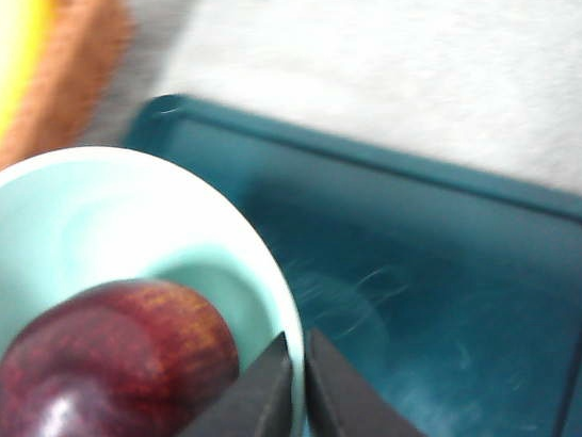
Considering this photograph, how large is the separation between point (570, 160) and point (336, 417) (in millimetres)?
201

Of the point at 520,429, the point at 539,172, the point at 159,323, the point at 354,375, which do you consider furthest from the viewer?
the point at 539,172

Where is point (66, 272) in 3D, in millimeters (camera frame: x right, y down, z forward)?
(-76, 18, 165)

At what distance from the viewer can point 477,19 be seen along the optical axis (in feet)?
0.844

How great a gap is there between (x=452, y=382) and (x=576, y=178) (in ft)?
0.362

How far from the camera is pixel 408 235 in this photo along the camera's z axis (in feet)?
0.762

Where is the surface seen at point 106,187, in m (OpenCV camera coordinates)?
(-0.053, -0.009, 0.140)

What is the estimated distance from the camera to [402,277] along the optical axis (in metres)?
0.228

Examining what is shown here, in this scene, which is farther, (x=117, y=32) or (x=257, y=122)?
(x=117, y=32)

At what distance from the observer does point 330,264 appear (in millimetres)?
238

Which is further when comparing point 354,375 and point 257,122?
point 257,122

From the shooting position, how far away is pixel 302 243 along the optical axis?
24.5cm

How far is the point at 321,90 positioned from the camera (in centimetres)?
26.8

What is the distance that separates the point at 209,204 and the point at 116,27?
0.686ft

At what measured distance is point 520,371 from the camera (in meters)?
0.205

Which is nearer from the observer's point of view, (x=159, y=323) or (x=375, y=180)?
(x=159, y=323)

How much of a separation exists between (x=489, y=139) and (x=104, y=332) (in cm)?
19.9

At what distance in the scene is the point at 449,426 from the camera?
20.6 centimetres

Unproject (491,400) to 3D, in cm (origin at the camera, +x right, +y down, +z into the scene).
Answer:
(8.7, 7.8, 20.5)

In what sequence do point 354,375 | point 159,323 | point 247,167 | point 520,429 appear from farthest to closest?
point 247,167 > point 520,429 > point 159,323 > point 354,375

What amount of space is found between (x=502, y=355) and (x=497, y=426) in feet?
0.098

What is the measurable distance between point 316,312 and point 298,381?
13.1 centimetres

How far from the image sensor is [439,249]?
8.93 inches
